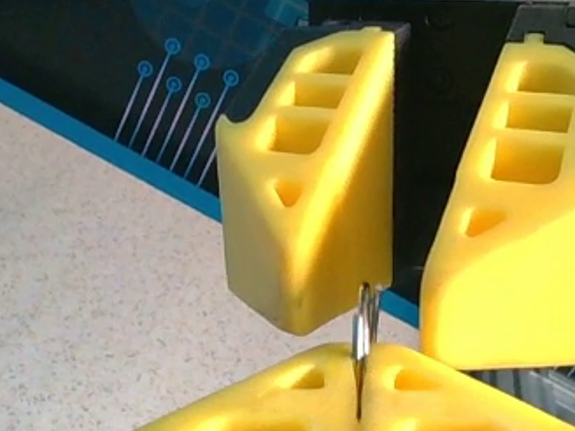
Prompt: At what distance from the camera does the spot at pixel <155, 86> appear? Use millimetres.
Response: ~771 mm

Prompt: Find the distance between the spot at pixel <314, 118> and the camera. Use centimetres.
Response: ~11.9 cm

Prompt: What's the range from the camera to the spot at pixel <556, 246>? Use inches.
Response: ~3.7 in

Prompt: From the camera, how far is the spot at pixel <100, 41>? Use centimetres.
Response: ~76.6 cm

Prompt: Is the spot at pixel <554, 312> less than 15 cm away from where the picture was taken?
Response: Yes

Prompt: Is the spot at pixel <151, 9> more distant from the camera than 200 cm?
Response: No

